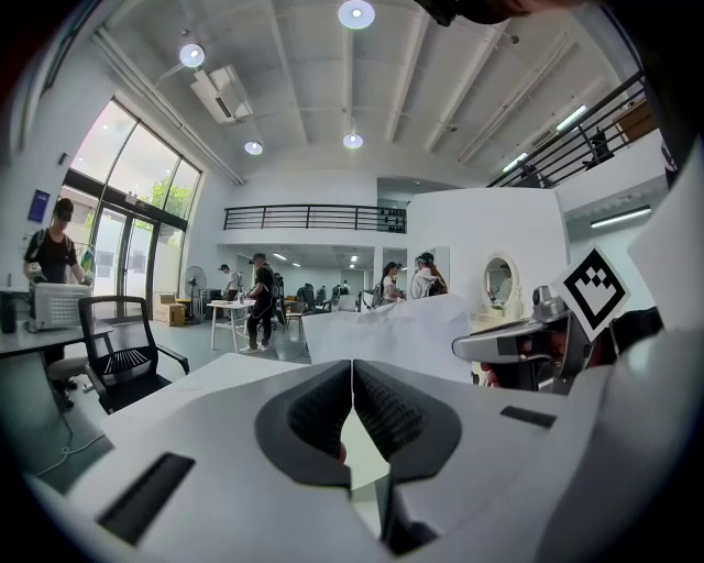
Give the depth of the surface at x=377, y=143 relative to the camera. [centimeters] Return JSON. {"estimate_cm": 564.1}
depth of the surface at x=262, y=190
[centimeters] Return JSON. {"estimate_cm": 559.5}
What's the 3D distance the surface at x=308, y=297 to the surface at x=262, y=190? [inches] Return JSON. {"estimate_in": 186.4}
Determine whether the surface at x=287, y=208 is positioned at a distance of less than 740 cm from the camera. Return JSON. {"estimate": true}
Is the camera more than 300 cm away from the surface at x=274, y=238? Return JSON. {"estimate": true}
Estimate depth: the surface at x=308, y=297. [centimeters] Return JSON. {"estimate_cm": 425.9}
